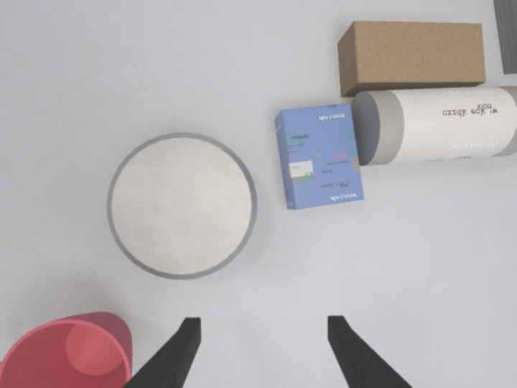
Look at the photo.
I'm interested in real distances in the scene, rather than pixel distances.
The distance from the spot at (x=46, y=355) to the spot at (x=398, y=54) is 28.3 centimetres.
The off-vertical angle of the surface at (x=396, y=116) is 87°.
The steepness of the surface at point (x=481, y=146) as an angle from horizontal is 50°.
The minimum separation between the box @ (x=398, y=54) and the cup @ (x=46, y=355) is 20.3 centimetres.
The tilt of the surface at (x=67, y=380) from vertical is 16°.
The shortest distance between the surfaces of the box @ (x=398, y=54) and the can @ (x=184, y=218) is 9.0 centimetres.
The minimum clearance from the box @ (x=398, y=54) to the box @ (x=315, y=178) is 1.2 centimetres.
